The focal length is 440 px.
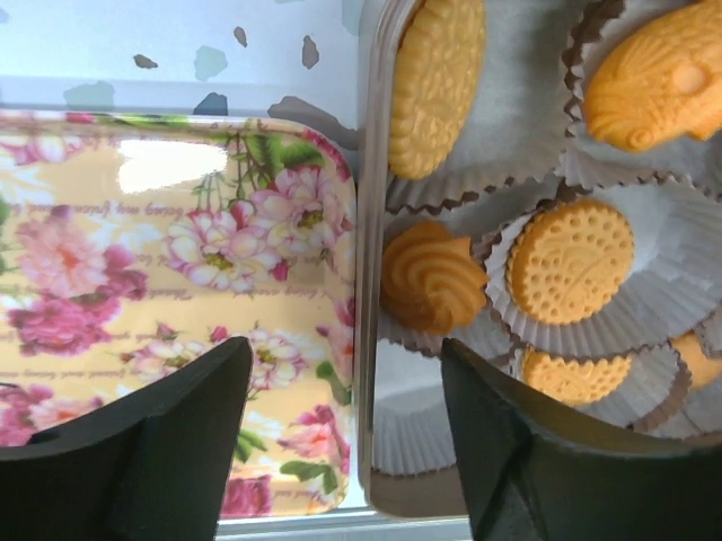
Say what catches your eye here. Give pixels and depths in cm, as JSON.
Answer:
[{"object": "glossy floral-printed tin tray", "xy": [169, 163], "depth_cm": 14.2}, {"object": "orange embossed cookies", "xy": [570, 262], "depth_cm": 15.6}]

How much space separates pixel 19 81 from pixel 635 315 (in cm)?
22.5

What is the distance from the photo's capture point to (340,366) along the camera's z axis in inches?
7.52

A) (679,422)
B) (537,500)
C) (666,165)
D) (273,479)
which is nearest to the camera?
(537,500)

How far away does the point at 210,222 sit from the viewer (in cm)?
15.3

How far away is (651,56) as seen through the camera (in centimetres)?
11.6

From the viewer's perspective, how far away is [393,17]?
0.252 feet

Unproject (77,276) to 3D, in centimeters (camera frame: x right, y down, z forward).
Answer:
(-10.8, 0.1, 16.2)

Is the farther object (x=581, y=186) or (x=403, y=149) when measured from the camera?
(x=581, y=186)

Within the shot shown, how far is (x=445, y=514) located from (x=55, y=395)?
17.6 cm

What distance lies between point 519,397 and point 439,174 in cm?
7.5

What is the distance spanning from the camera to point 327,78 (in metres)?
0.13

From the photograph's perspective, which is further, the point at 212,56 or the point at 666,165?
the point at 666,165

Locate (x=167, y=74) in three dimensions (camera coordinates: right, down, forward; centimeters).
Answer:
(-6.0, -5.9, 13.0)

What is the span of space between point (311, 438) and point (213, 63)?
175 mm

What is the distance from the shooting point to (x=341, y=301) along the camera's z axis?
16.3 cm

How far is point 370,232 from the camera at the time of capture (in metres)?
0.10

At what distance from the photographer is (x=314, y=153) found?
0.464ft
